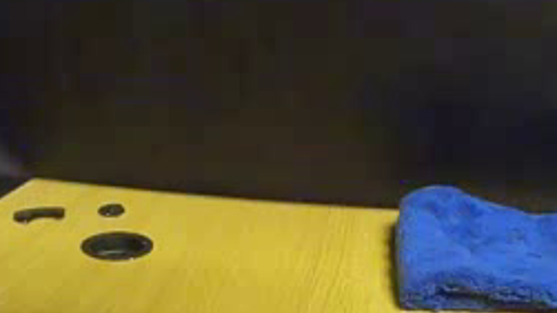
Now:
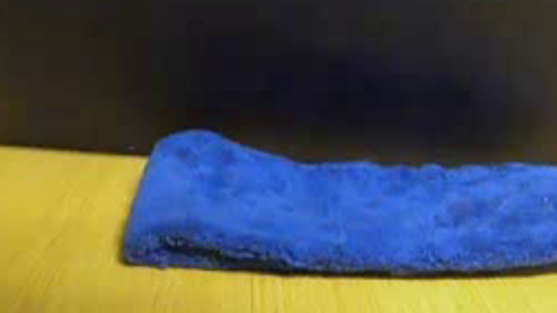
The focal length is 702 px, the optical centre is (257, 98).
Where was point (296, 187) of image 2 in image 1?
[535, 235]
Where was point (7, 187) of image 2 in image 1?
[267, 237]
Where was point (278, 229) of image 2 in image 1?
[534, 274]
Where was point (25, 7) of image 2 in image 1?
[287, 71]
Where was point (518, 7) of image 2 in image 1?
out of view
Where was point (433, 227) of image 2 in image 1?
out of view
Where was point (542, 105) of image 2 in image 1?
out of view
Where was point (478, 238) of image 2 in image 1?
out of view
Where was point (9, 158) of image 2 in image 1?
[259, 209]
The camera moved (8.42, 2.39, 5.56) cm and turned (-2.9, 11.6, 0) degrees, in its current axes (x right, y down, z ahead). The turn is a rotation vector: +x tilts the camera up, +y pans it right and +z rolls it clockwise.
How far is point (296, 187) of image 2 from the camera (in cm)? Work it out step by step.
Match in image 1: (535, 235)
Lens distortion: too large to triangulate
Estimated depth ~ 50.8 cm
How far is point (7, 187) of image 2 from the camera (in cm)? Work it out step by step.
Match in image 1: (267, 237)
Lens distortion: too large to triangulate
Estimated depth ~ 51.0 cm
